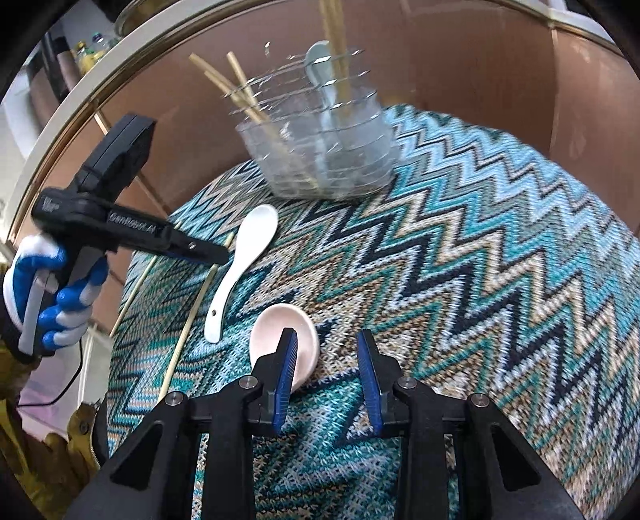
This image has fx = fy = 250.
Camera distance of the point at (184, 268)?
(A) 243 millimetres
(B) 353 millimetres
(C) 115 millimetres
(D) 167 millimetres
(A)
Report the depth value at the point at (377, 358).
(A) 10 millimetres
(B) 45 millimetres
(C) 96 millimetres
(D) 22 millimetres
(C)
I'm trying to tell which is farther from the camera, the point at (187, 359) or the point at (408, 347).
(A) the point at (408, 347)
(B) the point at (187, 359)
(B)
